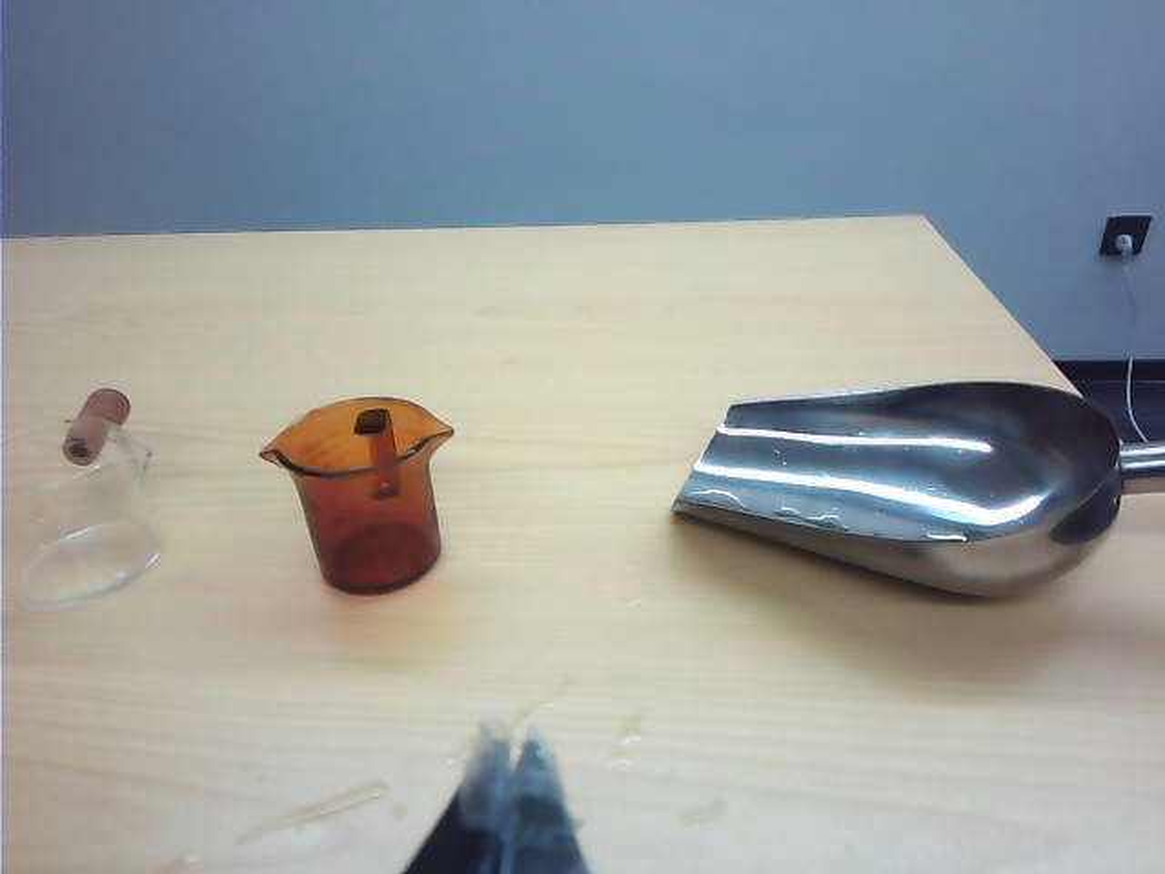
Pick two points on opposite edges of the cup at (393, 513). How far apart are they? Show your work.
Actual size: about 7.9 cm
Opposite edges: (335, 403), (425, 574)
Apparent size = sqrt((425 - 335)^2 + (574 - 403)^2) = 193 px
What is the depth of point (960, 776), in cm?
25.0
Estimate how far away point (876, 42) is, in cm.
161.9
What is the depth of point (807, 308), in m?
0.555
